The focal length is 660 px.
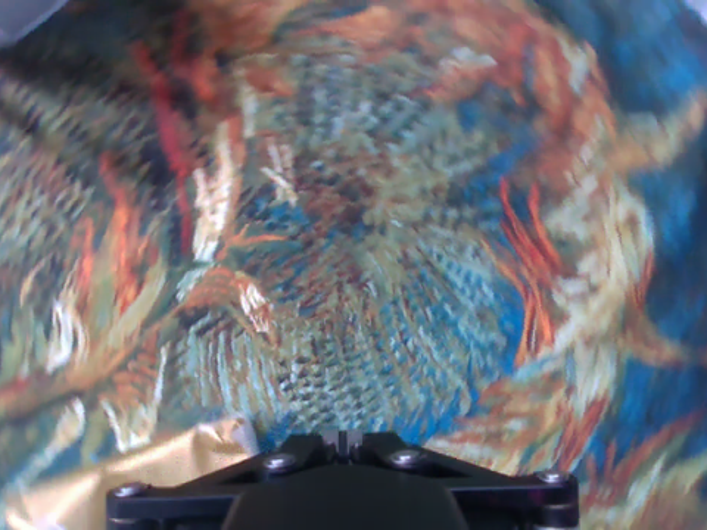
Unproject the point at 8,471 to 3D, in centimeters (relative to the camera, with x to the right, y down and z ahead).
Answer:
(-21.0, 12.6, 40.9)

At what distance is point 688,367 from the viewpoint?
1.458 ft

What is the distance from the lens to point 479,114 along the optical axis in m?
0.447

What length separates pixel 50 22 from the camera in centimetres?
43.1

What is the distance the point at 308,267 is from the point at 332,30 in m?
0.159

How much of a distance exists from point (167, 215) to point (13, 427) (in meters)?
0.159

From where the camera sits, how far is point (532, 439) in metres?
0.435

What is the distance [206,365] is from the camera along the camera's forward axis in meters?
0.424

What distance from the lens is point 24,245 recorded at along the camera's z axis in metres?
0.421

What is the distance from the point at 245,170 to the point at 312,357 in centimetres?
12.9

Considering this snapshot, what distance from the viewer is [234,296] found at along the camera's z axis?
1.405ft

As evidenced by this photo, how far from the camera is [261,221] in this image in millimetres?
433

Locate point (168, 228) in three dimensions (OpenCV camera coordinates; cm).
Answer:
(-11.8, -2.3, 42.6)

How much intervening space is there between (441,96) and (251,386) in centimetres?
22.8

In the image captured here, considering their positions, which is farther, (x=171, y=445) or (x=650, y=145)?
(x=650, y=145)

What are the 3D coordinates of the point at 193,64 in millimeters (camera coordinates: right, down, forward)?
(-104, -131, 434)

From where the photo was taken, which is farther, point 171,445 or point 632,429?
point 632,429

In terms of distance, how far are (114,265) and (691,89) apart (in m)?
0.404

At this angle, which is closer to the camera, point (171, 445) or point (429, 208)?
point (171, 445)

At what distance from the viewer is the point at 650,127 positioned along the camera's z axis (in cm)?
45.4

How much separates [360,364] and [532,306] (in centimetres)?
12.0
